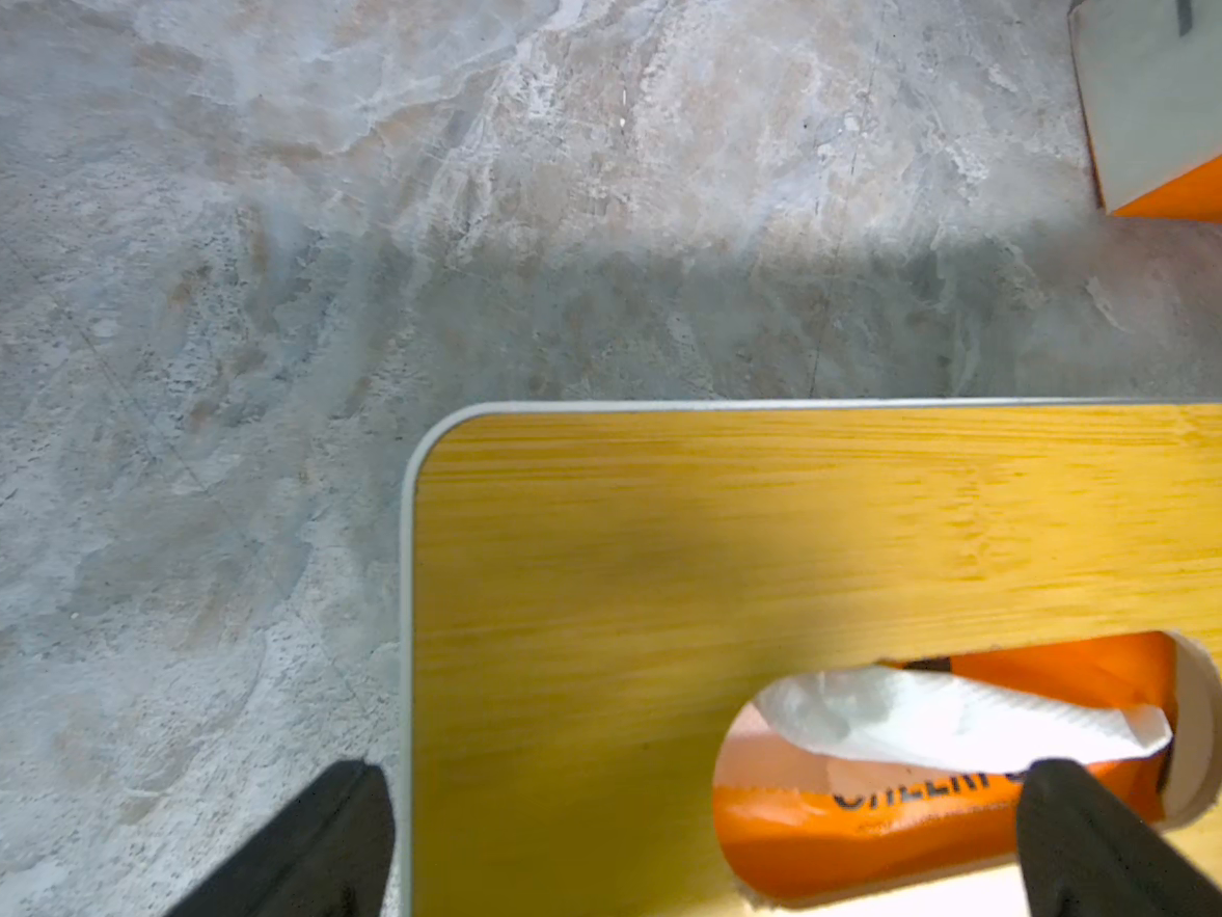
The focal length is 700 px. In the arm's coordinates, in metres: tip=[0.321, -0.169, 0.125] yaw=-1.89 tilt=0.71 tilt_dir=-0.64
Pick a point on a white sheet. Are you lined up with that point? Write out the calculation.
White sheet: at (939, 713)
Spot straight below the gripper: (656, 735)
Offset right in the picture ≈ 0.060 m
Offset up in the picture ≈ -0.001 m
Picture right, in the arm's axes = (cos(yaw), sin(yaw)) = (cos(-1.89), sin(-1.89)) = (-0.314, -0.949)
Picture up, in the arm's axes = (-sin(yaw), cos(yaw)) = (0.949, -0.314)
Move = offset right × picture right + offset up × picture up = 0.060 × (-0.314, -0.949) + (-0.001) × (0.949, -0.314) = (-0.020, -0.057) m
Goal = tip + move = (0.321, -0.169) + (-0.020, -0.057) = (0.301, -0.226) m
Length of the move = √((-0.020)² + (-0.057)²) = 0.060 m
Lined up (within 0.02 m)? 0.060 ≥ 0.02, so no
